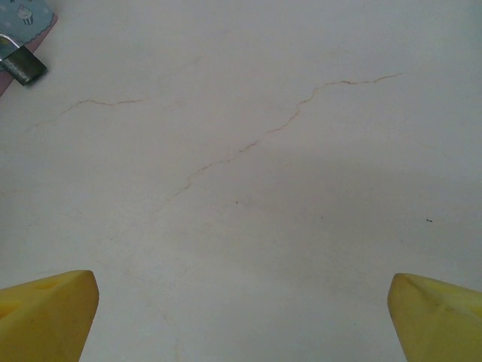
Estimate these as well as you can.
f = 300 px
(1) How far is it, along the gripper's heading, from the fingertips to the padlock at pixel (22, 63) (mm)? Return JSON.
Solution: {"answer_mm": 260}
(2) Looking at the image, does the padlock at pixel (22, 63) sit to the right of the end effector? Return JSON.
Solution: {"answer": false}
